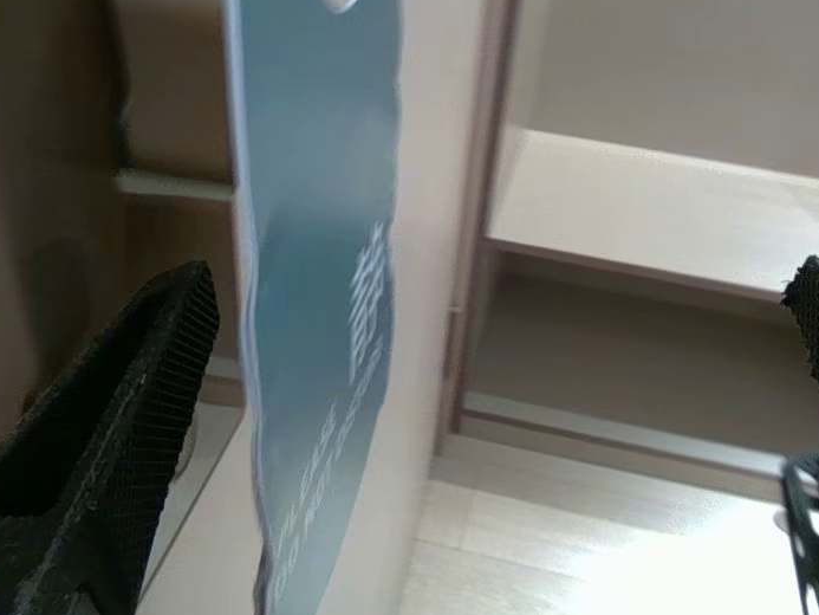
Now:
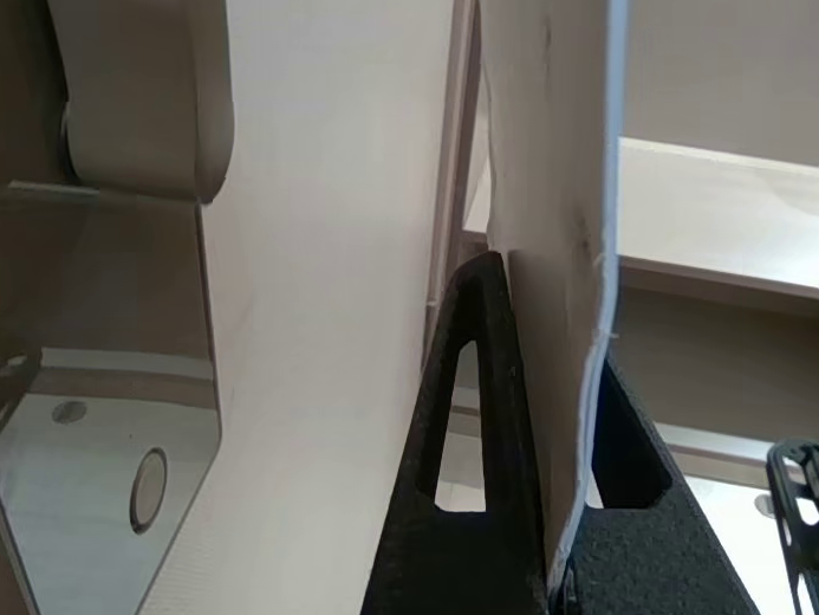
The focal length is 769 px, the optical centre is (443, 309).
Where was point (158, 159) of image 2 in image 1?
[201, 148]
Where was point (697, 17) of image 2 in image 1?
[728, 32]
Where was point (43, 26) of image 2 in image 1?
[111, 37]
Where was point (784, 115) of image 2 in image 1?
[813, 131]
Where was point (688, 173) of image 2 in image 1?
[715, 187]
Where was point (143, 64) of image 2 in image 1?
[192, 69]
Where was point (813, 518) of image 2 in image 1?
out of view
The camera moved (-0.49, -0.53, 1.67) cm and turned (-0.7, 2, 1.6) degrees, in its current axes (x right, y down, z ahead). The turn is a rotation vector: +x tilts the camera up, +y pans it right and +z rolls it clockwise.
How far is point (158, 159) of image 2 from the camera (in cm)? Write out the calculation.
In image 1: (201, 148)
Lens distortion: small
With the camera's turn undone = (201, 148) rotated by (0.7, -2, -1.6) degrees = (166, 144)
Parallax in y = 144 - 159 = -15 px
Pixels from centre = 144 - 309 = -165 px
Depth = (focal length * move down - pixels from centre * move ahead) / parallax = (769 * (-0.53) - (-165) * 1.67) / (-15) = (-407.57 - (-275.55)) / (-15) = -132.02 / (-15) = 8.8 cm
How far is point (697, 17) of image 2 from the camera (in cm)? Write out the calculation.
In image 1: (728, 32)
Lens distortion: small
With the camera's turn undone = (728, 32) rotated by (0.7, -2, -1.6) degrees = (691, 17)
Parallax in x = 691 - 697 = -6 px, too small to triangulate
Estimated depth ~ 140.0 cm
